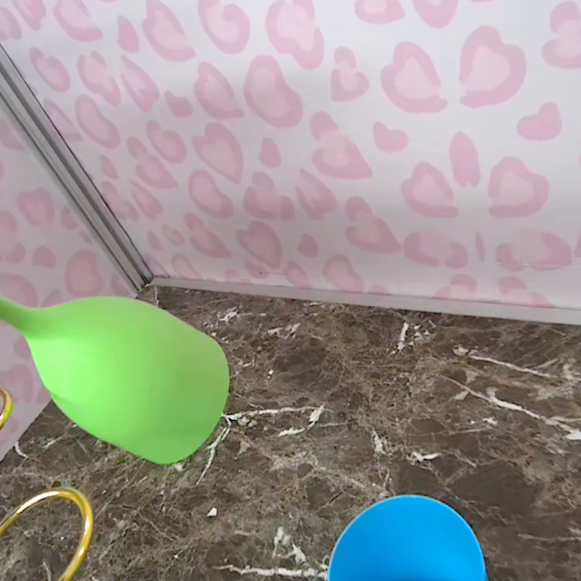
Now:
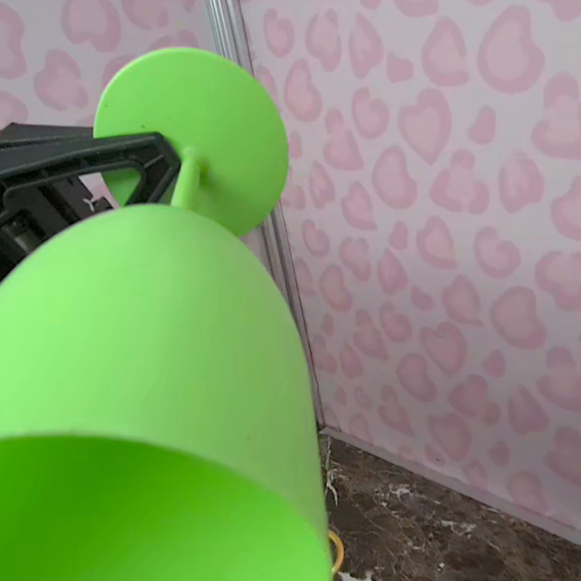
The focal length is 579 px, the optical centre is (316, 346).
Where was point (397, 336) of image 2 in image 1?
[174, 156]
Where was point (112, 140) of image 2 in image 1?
moved
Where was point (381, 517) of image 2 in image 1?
hidden
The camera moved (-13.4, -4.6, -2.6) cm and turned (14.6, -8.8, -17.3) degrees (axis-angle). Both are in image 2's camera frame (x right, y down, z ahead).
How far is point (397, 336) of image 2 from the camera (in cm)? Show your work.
In image 1: (174, 156)
Lens distortion: small, but non-square pixels can throw off triangulation
Depth ≈ 82.7 cm
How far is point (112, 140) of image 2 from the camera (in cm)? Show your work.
In image 1: it moved, so can't triangulate
Depth ≈ 21.3 cm
